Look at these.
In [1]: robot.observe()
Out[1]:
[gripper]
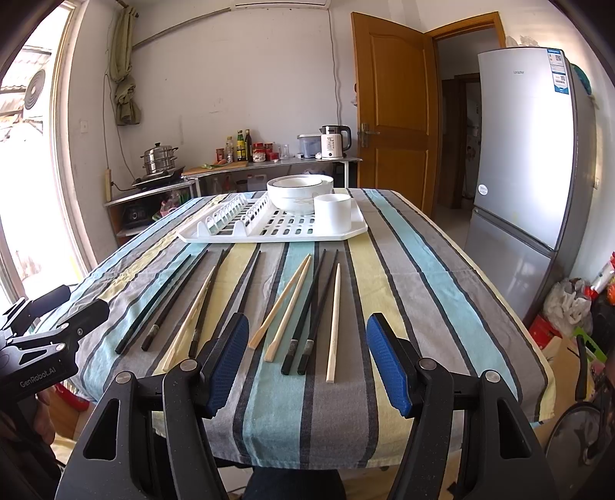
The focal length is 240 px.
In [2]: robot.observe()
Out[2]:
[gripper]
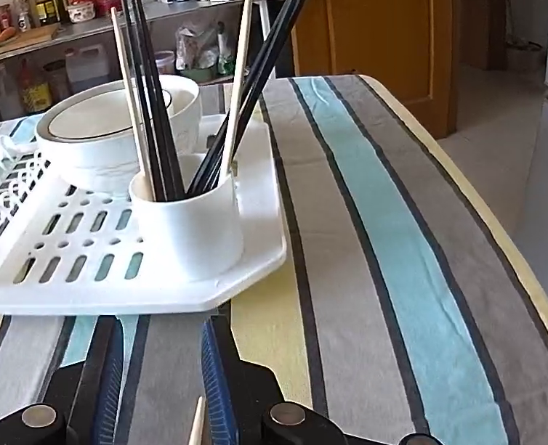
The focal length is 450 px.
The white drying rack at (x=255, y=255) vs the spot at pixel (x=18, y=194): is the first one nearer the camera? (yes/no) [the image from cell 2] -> Yes
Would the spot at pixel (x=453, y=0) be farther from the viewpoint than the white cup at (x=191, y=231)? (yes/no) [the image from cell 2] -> Yes
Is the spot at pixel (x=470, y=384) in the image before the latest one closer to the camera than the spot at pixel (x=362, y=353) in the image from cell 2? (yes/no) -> Yes
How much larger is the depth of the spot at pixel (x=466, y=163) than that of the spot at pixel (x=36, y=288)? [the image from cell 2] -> Approx. 153.4 cm
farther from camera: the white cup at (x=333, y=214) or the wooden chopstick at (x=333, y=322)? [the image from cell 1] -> The white cup
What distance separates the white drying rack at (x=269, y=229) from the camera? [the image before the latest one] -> Approx. 47.0 cm
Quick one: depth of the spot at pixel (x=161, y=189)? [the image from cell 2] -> Approx. 28.9 cm
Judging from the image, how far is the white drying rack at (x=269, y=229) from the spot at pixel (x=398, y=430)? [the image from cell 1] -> Approx. 41.0 cm
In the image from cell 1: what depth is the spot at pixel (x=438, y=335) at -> Approx. 21.5 cm
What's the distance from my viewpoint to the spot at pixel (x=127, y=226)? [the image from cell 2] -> Approx. 35.1 cm
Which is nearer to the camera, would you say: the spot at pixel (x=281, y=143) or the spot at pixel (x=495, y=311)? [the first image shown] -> The spot at pixel (x=495, y=311)
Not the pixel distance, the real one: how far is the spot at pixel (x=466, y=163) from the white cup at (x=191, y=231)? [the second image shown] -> Approx. 181.5 cm
